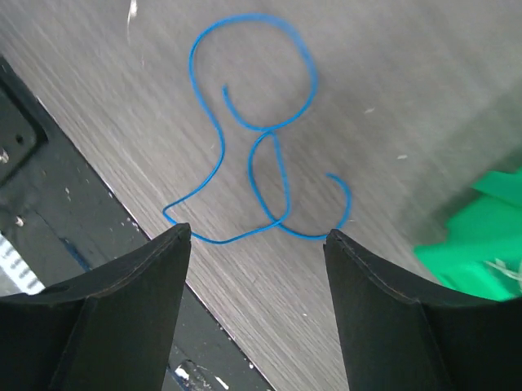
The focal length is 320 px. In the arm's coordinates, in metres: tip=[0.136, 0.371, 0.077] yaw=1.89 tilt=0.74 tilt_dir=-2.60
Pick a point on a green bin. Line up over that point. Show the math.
Green bin: at (473, 252)
Spot straight below the gripper: (277, 207)
Offset right in the picture ≈ 0.098 m
Offset up in the picture ≈ -0.007 m
Picture right, in the arm's axes = (cos(yaw), sin(yaw)) = (cos(1.89), sin(1.89)) = (-0.314, 0.949)
Picture up, in the arm's axes = (-sin(yaw), cos(yaw)) = (-0.949, -0.314)
Move = offset right × picture right + offset up × picture up = 0.098 × (-0.314, 0.949) + (-0.007) × (-0.949, -0.314) = (-0.024, 0.095) m
Goal = tip + move = (0.136, 0.371) + (-0.024, 0.095) = (0.112, 0.466) m
Length of the move = √((-0.024)² + 0.095²) = 0.098 m
Lined up to begin with (within 0.02 m)? 0.098 ≥ 0.02, so no
